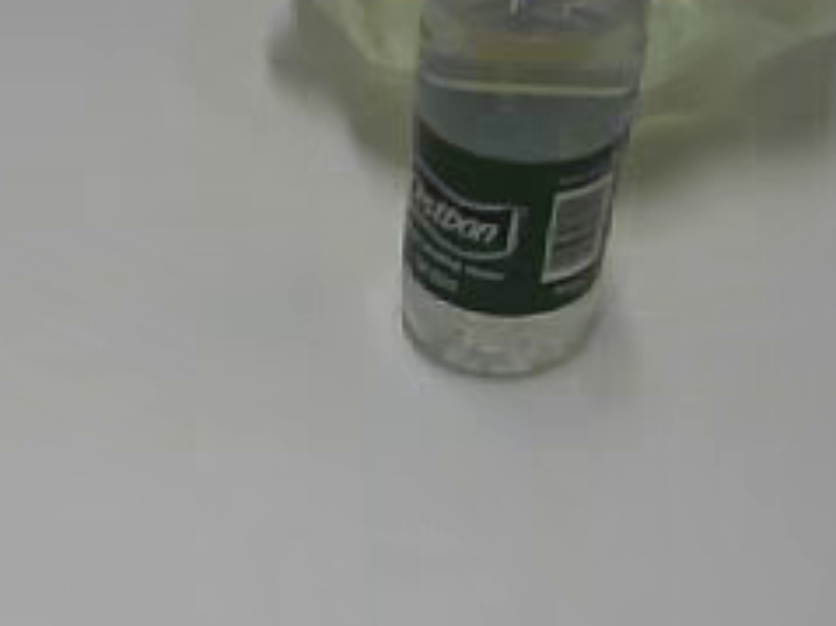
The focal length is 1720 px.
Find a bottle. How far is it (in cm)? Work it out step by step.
Position in the image: (533, 26)
Opposite edges: (422, 63), (638, 87)
Size in pixels = √((638 − 422)² + (87 − 63)²) = 217 px
Real size ≈ 5.5 cm
Distance = focal length × real size ÷ size in pixels = 1720 × 5.5 ÷ 217 = 43.6 cm
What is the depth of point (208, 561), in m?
0.459
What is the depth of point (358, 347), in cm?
51.6
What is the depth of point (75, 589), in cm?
45.2
